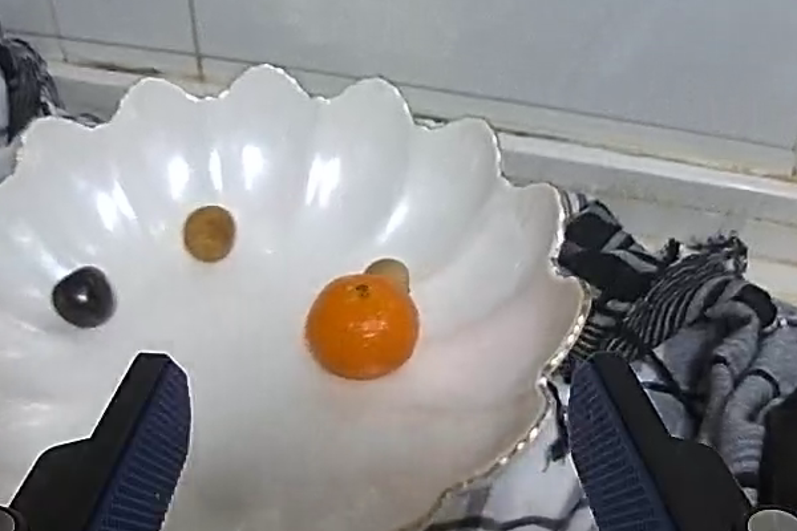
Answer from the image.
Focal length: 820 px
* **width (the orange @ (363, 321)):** 0.048 metres.
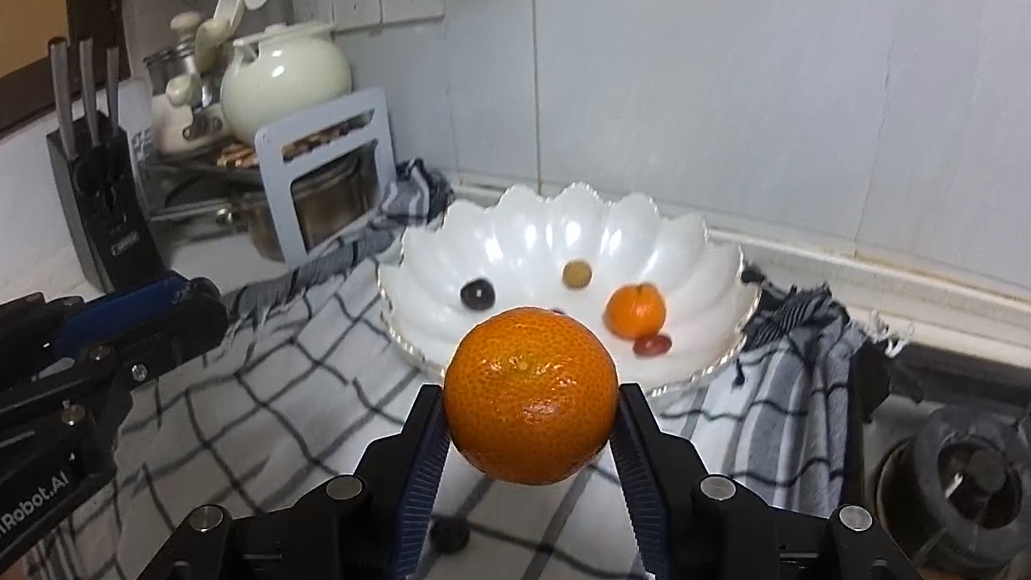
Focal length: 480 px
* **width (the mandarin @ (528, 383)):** 0.041 metres.
